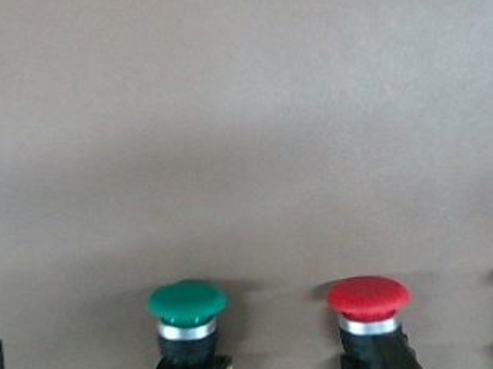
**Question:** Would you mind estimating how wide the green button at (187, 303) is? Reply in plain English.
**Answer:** Roughly 3.7 cm.

